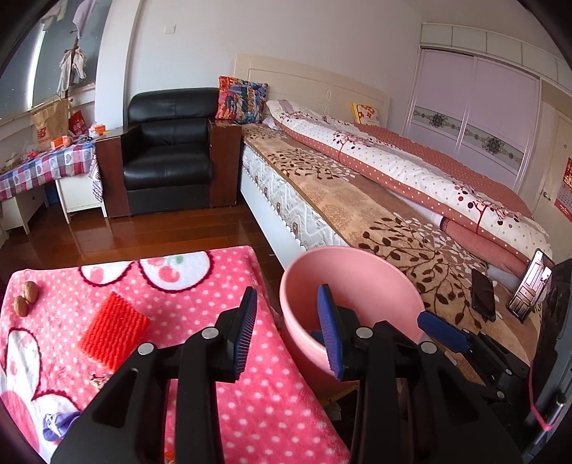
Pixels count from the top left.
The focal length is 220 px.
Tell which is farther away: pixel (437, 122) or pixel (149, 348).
pixel (437, 122)
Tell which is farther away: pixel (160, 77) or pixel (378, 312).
pixel (160, 77)
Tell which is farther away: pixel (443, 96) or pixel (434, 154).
pixel (443, 96)
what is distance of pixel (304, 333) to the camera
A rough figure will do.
0.2 m
